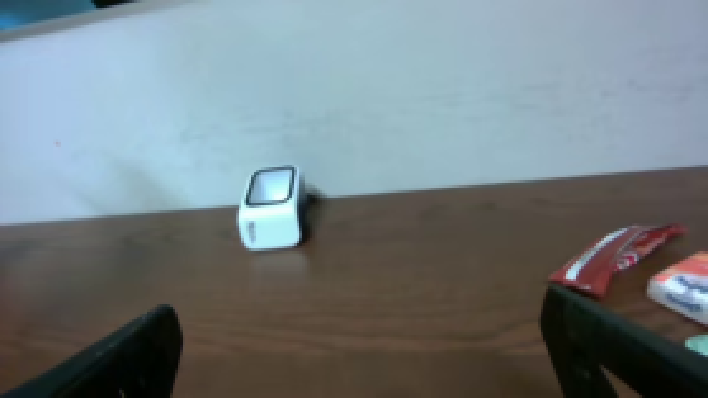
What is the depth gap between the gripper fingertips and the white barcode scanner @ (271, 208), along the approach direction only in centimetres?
roughly 37.6 centimetres
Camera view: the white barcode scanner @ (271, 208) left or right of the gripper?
left
